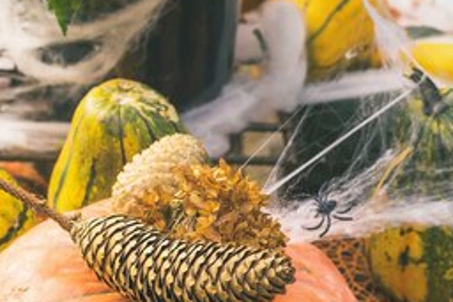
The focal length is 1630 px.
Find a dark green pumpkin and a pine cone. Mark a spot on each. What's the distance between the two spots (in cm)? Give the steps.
Dark green pumpkin: pixel (436, 248), depth ≈ 119.8 cm
Pine cone: pixel (181, 269), depth ≈ 94.4 cm
Offset across the image ≈ 15.8 cm
Depth offset = 119.8 - 94.4 = 25.4 cm
Distance = √(offset across the image² + depth offset²) = √(15.8² + 25.4²) = 29.9 cm
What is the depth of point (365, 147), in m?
1.220
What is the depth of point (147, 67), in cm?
128.4
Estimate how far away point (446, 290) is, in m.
1.218
